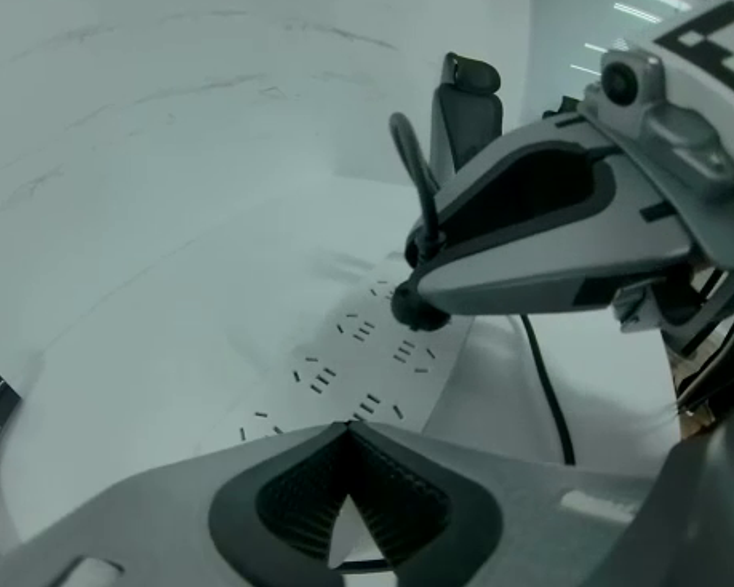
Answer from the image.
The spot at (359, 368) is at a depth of 131 millimetres.
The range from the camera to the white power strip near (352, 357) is 137 millimetres.
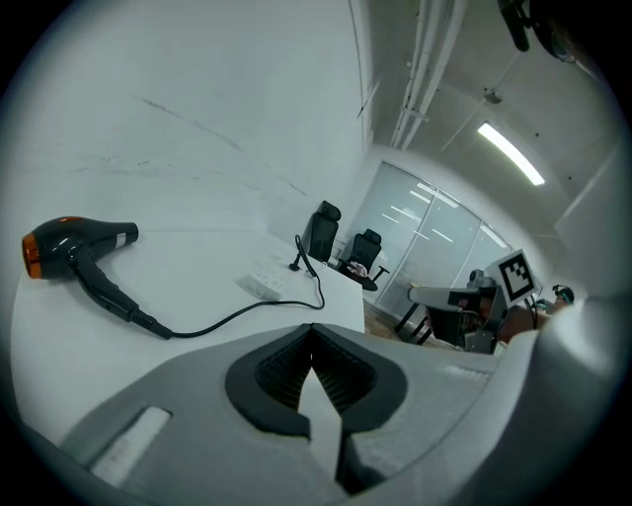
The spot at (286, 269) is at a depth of 436 millimetres.
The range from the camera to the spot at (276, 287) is 325 millimetres.
